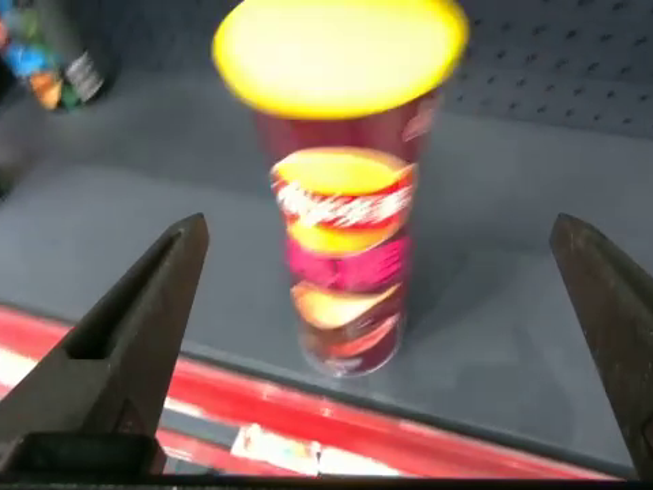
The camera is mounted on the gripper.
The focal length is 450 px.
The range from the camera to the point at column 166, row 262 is 0.107m.
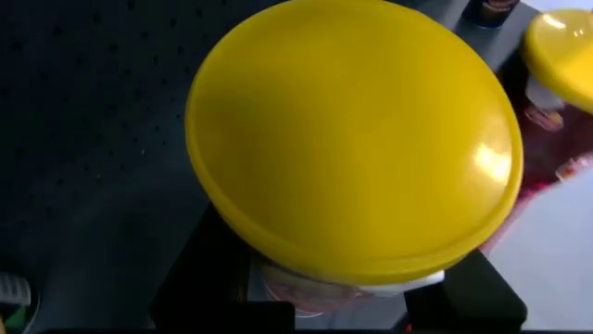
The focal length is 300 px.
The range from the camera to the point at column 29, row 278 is 0.271m.
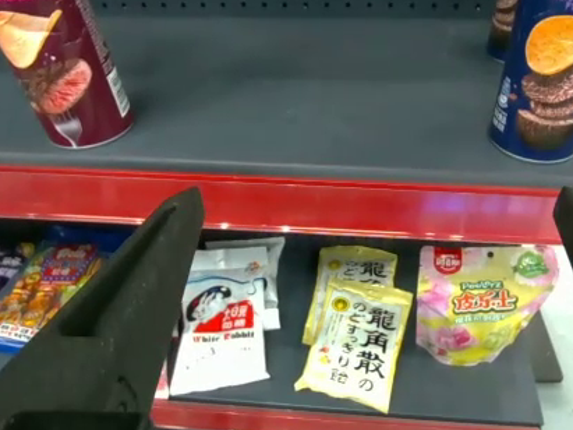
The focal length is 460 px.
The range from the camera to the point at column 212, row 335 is 0.701m.
